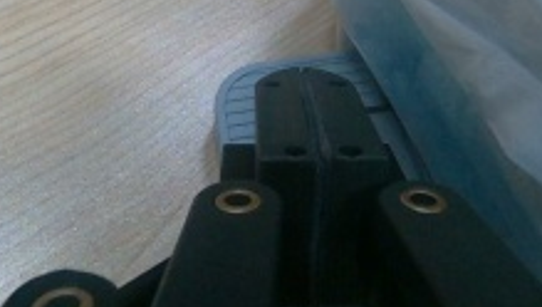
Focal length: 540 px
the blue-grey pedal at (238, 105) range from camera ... 121 mm
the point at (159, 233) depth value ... 115 mm
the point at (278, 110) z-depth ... 94 mm
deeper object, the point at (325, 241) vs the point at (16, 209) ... The point at (16, 209)
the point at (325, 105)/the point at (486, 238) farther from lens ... The point at (325, 105)
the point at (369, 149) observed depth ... 83 mm
